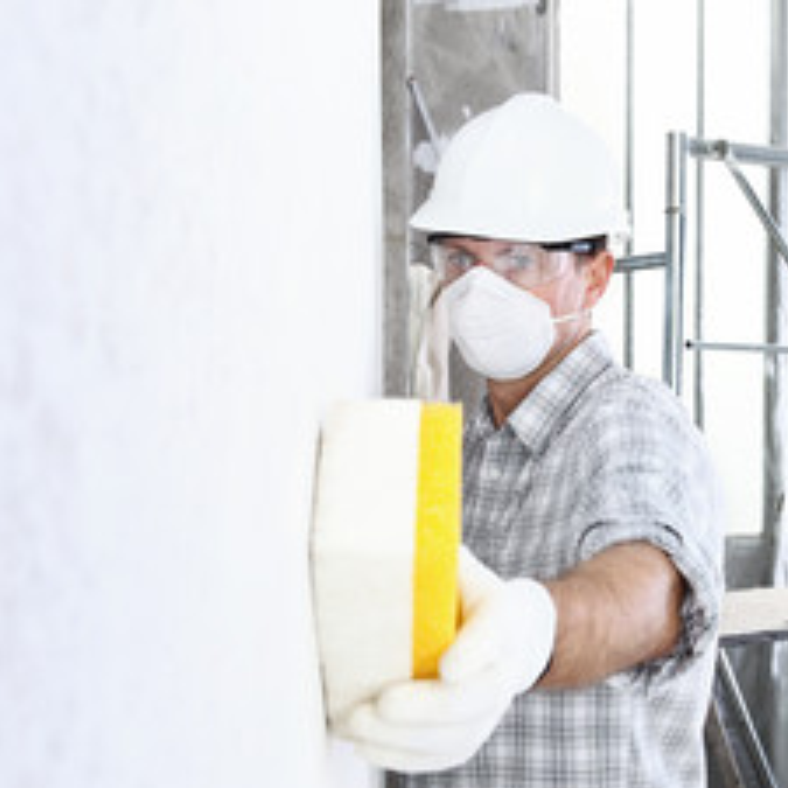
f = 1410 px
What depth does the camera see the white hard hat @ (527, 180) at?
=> ~178 cm
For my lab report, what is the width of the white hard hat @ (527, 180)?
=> ~23 cm
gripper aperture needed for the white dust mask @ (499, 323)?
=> ~11 cm
